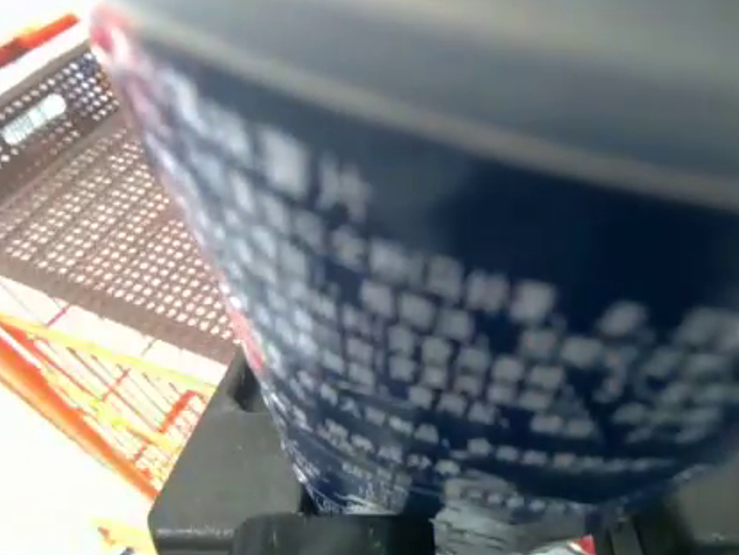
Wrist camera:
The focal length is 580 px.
In camera coordinates, the point at column 93, row 104 has a depth of 65 cm.
In this image, the depth of the point at column 66, row 522 is roughly 117 cm.
Between the point at column 185, row 511 and the point at column 98, row 137, the lens is nearest to the point at column 185, row 511.
